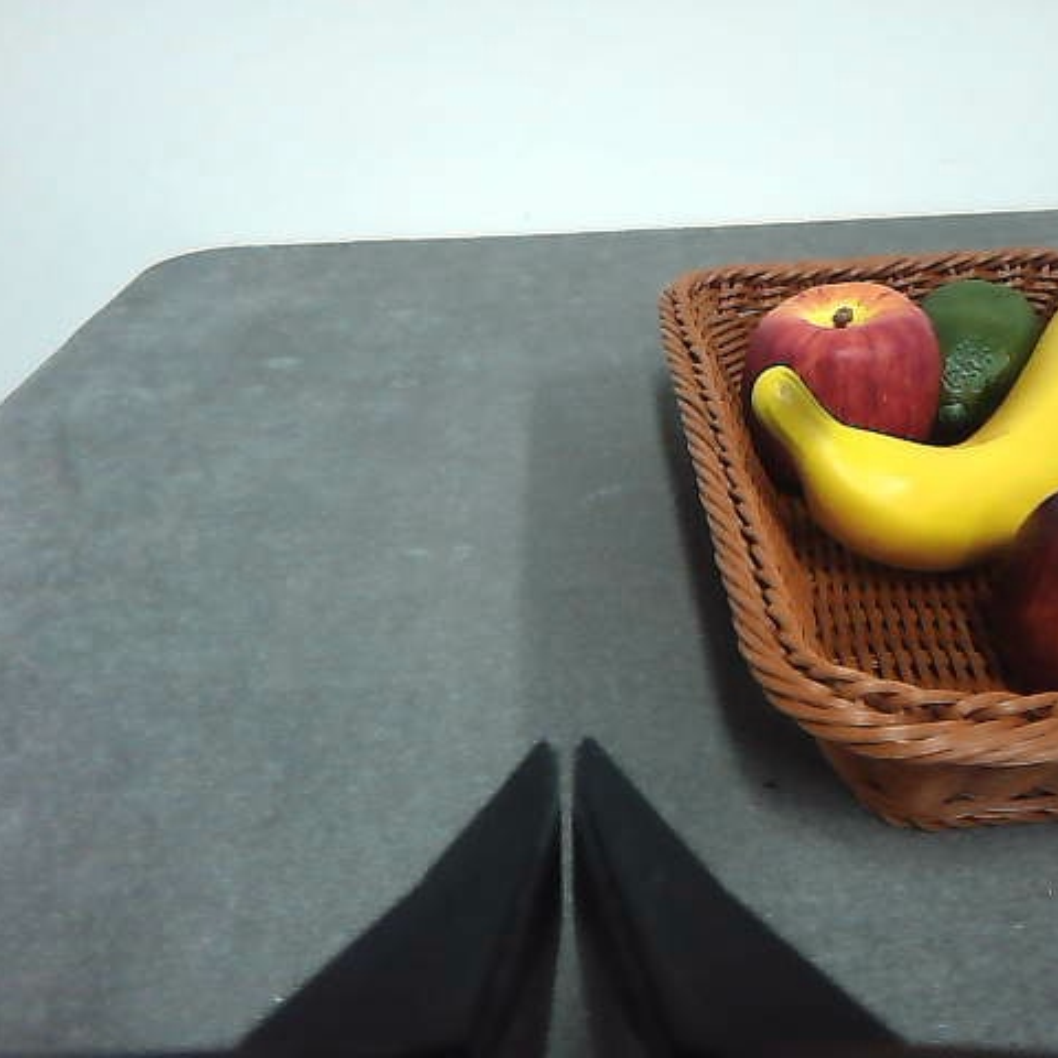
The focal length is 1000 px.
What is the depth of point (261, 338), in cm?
55.4
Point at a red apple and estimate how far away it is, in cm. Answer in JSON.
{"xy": [856, 340], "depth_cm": 33.5}
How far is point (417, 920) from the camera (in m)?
0.082
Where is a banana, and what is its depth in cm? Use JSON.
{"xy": [911, 505], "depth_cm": 29.6}
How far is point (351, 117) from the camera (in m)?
0.647
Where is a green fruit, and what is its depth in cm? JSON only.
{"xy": [984, 320], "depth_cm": 38.0}
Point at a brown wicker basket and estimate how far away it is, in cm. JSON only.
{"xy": [867, 651], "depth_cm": 30.0}
